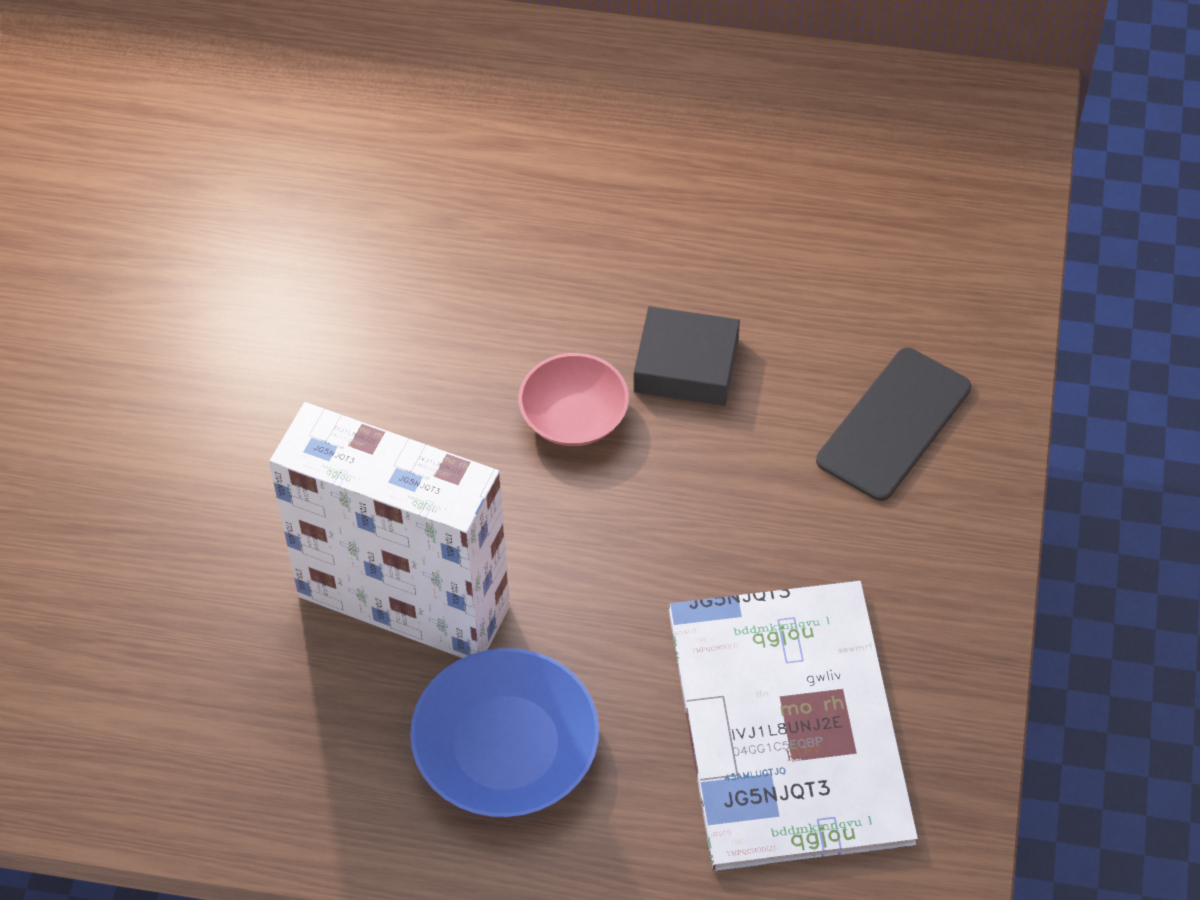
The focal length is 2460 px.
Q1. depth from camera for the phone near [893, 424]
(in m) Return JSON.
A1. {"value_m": 2.08}

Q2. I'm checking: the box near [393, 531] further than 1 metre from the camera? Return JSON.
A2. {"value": true}

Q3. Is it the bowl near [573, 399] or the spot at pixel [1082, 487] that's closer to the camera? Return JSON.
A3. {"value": "bowl near [573, 399]"}

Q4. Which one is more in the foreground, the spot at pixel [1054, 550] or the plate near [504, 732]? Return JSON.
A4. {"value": "plate near [504, 732]"}

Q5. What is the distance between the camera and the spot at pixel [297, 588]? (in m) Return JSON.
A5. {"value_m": 1.99}

